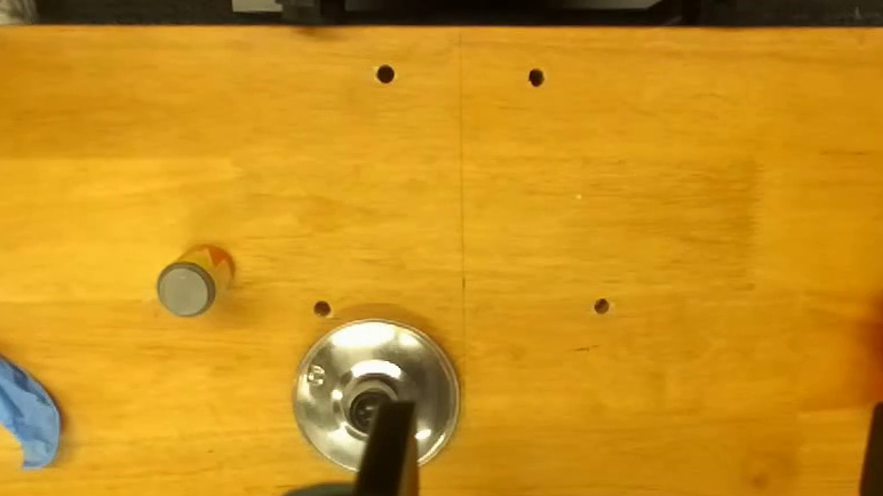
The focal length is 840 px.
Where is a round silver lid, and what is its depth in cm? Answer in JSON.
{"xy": [375, 362], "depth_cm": 46.9}
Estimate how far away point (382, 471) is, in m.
0.129
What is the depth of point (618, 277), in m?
0.477
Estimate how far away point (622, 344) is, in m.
0.487
